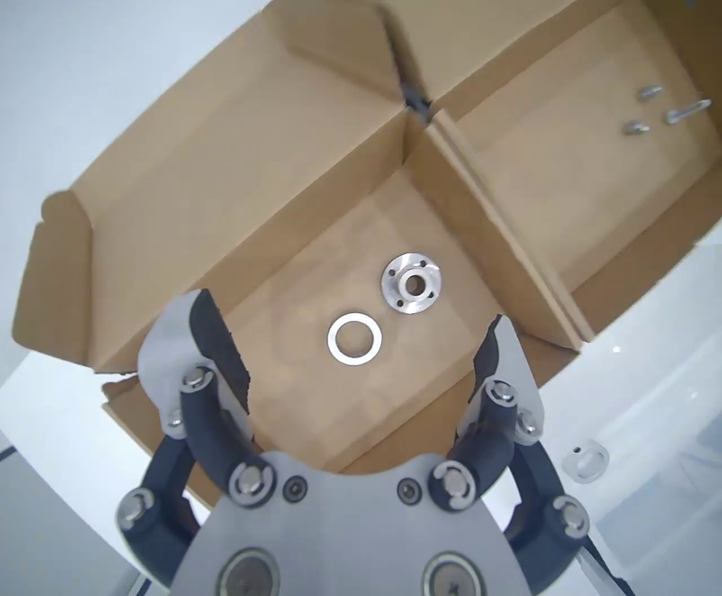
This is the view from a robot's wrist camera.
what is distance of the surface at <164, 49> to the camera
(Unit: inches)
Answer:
11.4 inches
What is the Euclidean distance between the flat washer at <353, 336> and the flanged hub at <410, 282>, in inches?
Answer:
3.0 inches
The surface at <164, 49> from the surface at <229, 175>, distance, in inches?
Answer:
9.4 inches
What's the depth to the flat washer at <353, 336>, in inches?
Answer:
10.4 inches
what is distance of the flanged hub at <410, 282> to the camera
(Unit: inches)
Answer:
9.6 inches
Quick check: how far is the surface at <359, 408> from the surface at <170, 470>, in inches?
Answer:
8.5 inches
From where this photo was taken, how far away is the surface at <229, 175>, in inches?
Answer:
8.6 inches
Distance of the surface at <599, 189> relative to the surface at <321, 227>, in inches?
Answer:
10.8 inches
